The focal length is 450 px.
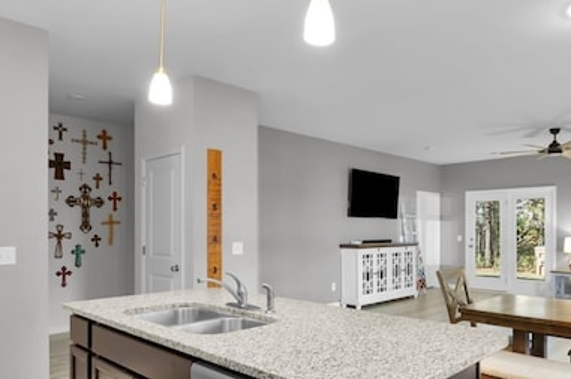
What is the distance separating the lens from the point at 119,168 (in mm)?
5839

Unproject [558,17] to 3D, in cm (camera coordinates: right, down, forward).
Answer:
(172, -108, 279)

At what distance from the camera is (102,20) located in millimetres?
3133

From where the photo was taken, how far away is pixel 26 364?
3.09 m

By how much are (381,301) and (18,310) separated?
5.13 m

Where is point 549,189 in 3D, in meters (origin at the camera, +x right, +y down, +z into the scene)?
(4.65, 0.00, 7.56)

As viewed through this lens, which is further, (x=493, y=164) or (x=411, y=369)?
(x=493, y=164)

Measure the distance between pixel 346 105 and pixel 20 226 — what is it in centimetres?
323

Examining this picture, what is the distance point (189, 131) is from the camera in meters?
3.96

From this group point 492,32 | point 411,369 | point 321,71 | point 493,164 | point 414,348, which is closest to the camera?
point 411,369

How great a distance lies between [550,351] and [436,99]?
2677 millimetres

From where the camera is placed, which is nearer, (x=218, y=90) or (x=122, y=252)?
(x=218, y=90)

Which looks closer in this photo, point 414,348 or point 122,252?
point 414,348

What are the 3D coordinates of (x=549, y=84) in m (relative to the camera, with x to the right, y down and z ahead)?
(2.44, -0.96, 4.06)

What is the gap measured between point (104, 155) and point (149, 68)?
7.06ft

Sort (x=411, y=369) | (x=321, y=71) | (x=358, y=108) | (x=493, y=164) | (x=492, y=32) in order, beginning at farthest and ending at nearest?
(x=493, y=164)
(x=358, y=108)
(x=321, y=71)
(x=492, y=32)
(x=411, y=369)

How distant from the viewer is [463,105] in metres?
4.81

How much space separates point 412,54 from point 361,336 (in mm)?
2573

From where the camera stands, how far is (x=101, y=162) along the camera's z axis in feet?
18.7

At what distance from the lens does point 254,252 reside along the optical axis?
14.1 ft

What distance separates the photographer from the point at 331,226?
6.82 m

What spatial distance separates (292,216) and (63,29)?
12.0ft

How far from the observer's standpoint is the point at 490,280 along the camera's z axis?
824 centimetres
